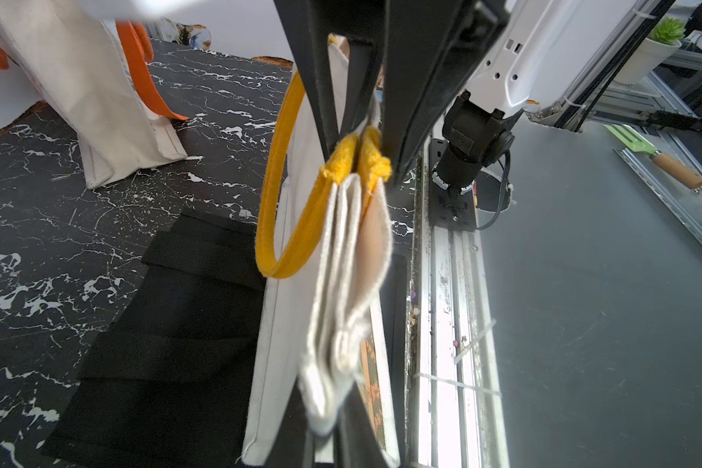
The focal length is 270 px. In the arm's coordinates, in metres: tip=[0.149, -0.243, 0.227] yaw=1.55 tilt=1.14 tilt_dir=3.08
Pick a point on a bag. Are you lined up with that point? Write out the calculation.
Bag: at (338, 299)
Going straight down, the gripper lands at: (327, 373)
Offset right in the image: about 0.001 m
Offset up in the image: about 0.012 m
Image right, in the arm's axes = (cos(yaw), sin(yaw)) = (cos(1.55), sin(1.55)) = (0.021, 1.000)
Image up, in the arm's axes = (-sin(yaw), cos(yaw)) = (-1.000, 0.021)
Move = offset right * image right + offset up * image up = 0.001 * (0.021, 1.000) + 0.012 * (-1.000, 0.021) = (-0.012, 0.001) m
Goal = tip + move = (0.149, -0.243) + (-0.012, 0.001) = (0.137, -0.242) m
Length of the move = sqrt((-0.012)^2 + 0.001^2) = 0.012 m
Lined up (within 0.02 m)? 0.012 < 0.02, so yes
